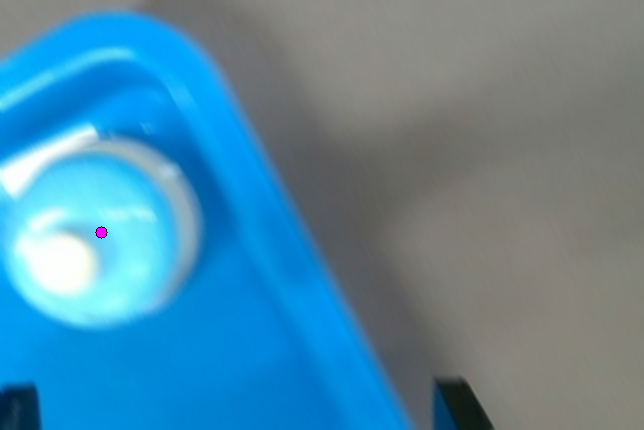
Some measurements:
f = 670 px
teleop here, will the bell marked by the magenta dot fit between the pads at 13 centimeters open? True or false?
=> True
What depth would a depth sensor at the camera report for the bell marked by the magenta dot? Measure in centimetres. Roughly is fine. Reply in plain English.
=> Roughly 20 centimeters from the viewpoint.
